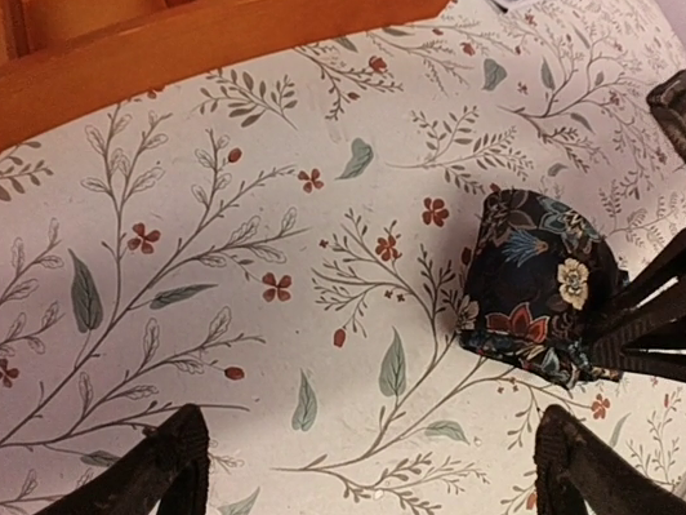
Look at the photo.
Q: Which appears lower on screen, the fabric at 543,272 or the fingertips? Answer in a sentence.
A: The fingertips are lower in the image.
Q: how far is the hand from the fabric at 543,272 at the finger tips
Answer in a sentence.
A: That's about 11.5cm.
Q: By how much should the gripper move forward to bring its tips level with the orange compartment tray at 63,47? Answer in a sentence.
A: That'd be 8.4cm.
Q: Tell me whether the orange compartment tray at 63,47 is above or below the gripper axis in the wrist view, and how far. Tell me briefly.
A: Approximately 8.6cm up.
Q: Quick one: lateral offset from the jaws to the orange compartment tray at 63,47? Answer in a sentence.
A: It's 11.9cm to the left.
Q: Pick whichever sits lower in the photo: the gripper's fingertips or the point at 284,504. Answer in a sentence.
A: In the photo, the point at 284,504 appears lower than the gripper's fingertips.
